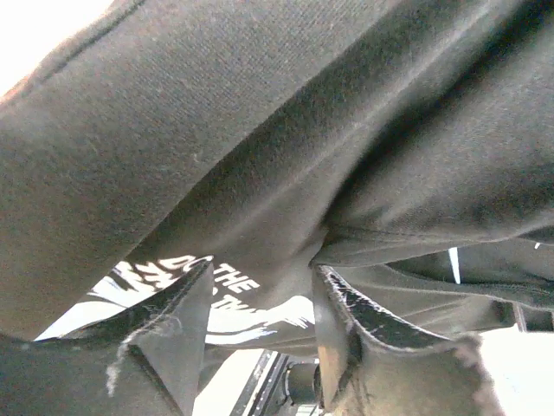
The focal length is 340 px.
### the depth at pixel x=396, y=167?
0.129 meters.

### Guess how far pixel x=357, y=367 is from the lens.
0.082 meters.

### Okay, pixel x=507, y=254 versus pixel x=454, y=234: which one's closer to the camera?
Pixel x=454, y=234.

### Pick the nearer of pixel x=344, y=393 and pixel x=385, y=373.
Pixel x=385, y=373.

### Would you say pixel x=359, y=221 lies more than 0.1 meters from where the camera is? Answer yes or no.
Yes.

